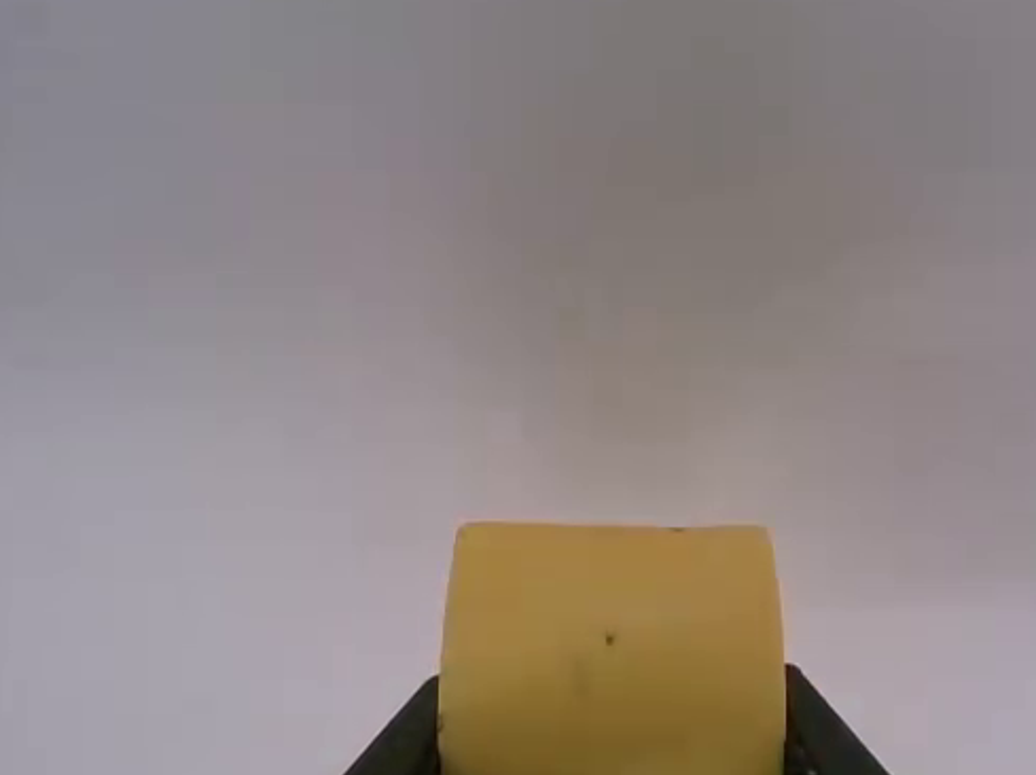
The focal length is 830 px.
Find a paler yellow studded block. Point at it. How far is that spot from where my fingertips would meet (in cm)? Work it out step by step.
Where the fingertips would meet: pixel (611, 716), depth ≈ 9.5 cm
Paler yellow studded block: pixel (615, 693), depth ≈ 7.9 cm
Ahead = object depth − fingertip depth = 7.9 − 9.5 = -1.6 cm
Right of the fingertips ≈ 0.0 cm
Down from the fingertips ≈ -0.8 cm
Total distance = √(ahead² + right² + down²) = √((-1.6)² + 0.0² + (-0.8)²) = 1.8 cm
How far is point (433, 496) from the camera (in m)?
0.143
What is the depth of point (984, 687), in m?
0.157
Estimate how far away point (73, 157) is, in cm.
11.9
